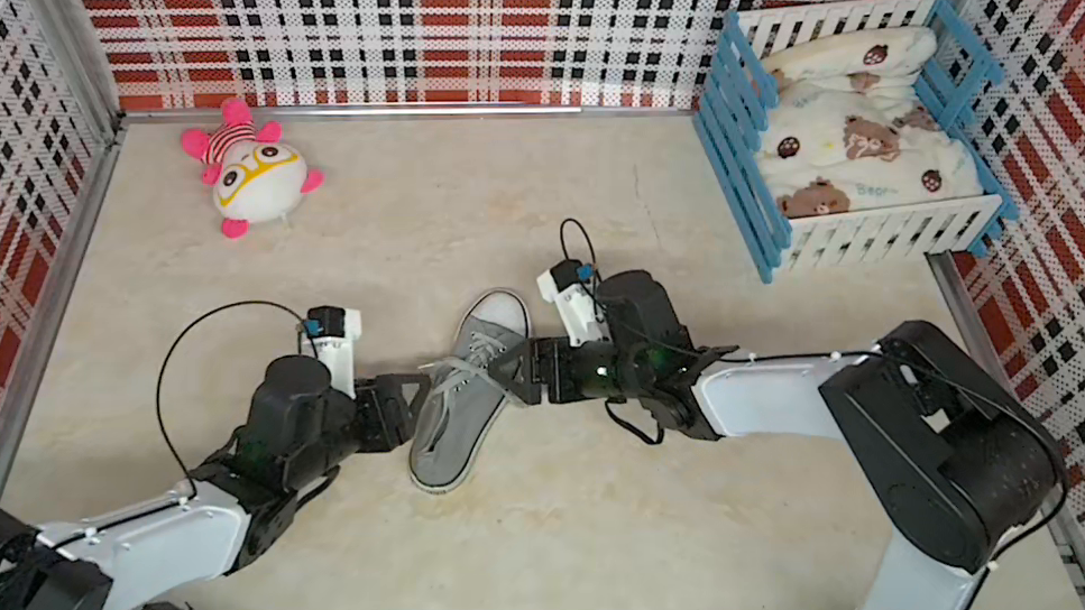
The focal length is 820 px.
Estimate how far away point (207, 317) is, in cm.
75.2
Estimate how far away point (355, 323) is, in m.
0.817
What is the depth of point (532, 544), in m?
0.855
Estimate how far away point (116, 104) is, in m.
1.265
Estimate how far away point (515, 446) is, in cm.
91.0
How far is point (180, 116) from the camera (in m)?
1.284
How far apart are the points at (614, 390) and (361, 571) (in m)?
0.314
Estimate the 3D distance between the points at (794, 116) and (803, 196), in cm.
11.3
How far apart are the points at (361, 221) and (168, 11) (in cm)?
41.5
